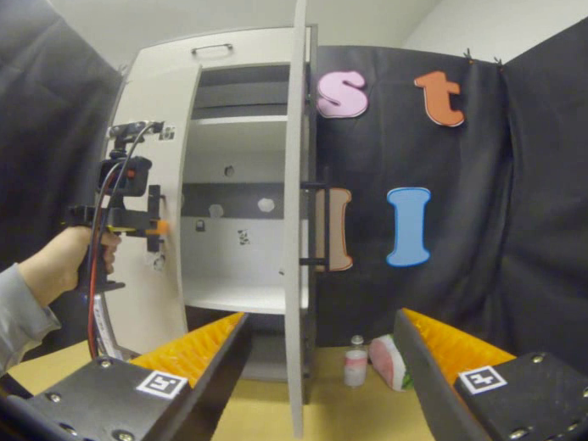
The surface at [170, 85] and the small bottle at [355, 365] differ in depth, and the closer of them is the surface at [170, 85].
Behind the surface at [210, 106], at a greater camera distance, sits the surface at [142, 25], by 62.4cm.
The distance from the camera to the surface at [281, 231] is 85.7cm.
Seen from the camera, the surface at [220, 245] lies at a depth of 86.7cm.
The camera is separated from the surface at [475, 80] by 82.5cm.
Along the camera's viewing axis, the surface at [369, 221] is 91.4cm out.
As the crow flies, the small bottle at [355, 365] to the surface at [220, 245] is 59.1cm.
